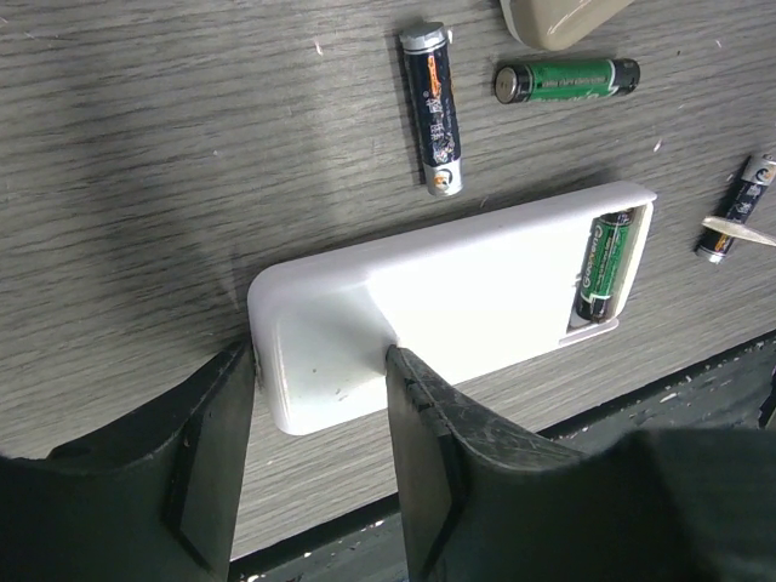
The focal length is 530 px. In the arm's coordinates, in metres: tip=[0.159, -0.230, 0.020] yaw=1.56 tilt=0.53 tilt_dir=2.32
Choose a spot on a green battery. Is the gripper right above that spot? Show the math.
Green battery: pixel (578, 79)
Where the gripper would land: (316, 356)
Error right in the image ~ 0.074 m
Error up in the image ~ 0.072 m
Image right, in the arm's axes = (cos(yaw), sin(yaw)) = (cos(1.56), sin(1.56)) = (0.011, 1.000)
Image up, in the arm's axes = (-sin(yaw), cos(yaw)) = (-1.000, 0.011)
Move = error right * image right + error up * image up = 0.074 * (0.011, 1.000) + 0.072 * (-1.000, 0.011) = (-0.071, 0.075) m
Target = tip + move = (0.159, -0.230) + (-0.071, 0.075) = (0.088, -0.155) m
Distance to move = sqrt((-0.071)**2 + 0.075**2) = 0.103 m
Lined up (within 0.02 m)? 0.103 >= 0.02, so no
